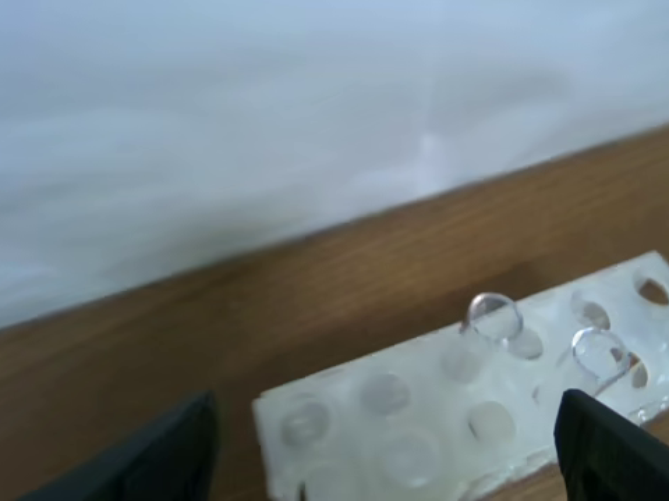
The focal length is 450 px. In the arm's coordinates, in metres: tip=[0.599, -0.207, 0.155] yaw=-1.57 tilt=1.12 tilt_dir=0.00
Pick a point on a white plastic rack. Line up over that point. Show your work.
White plastic rack: at (508, 411)
Going straight down, the gripper lands at: (391, 481)
Gap right in the image ≈ 0.041 m
Gap up in the image ≈ 0.025 m
Image right, in the arm's axes = (cos(yaw), sin(yaw)) = (cos(-1.57), sin(-1.57)) = (0.001, -1.000)
Image up, in the arm's axes = (-sin(yaw), cos(yaw)) = (1.000, 0.001)
Move = gap right × image right + gap up × image up = 0.041 × (0.001, -1.000) + 0.025 × (1.000, 0.001) = (0.025, -0.041) m
Target = tip + move = (0.599, -0.207) + (0.025, -0.041) = (0.624, -0.248) m
Distance to move = √(0.025² + (-0.041)²) = 0.048 m
Lined up to begin with (within 0.02 m)? 0.048 ≥ 0.02, so no
